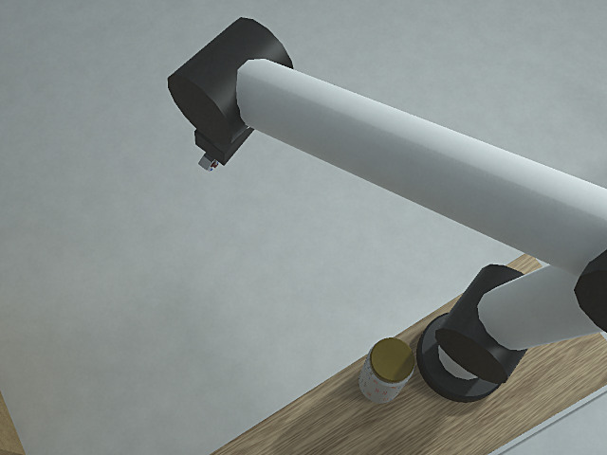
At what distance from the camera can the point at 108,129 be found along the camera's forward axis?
6.934 ft

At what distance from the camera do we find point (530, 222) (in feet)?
1.752

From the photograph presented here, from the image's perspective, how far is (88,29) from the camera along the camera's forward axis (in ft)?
7.609

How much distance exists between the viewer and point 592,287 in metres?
0.507

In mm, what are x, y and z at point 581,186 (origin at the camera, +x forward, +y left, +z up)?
(529, -245, 36)

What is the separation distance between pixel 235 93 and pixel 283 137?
0.078m

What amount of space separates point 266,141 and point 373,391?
1342mm

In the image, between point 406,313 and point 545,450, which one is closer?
point 545,450

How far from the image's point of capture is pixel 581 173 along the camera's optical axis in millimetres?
2045

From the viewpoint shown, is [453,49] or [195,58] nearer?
[195,58]

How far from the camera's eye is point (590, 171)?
6.725 ft

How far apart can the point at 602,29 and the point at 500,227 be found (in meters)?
2.172

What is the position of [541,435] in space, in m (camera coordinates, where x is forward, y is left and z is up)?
(0.926, -0.365, -0.320)

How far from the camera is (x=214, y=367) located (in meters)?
1.745

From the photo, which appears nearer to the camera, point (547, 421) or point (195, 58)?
point (195, 58)

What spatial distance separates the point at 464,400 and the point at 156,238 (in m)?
1.251

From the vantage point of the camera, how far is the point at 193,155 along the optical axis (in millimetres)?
2067
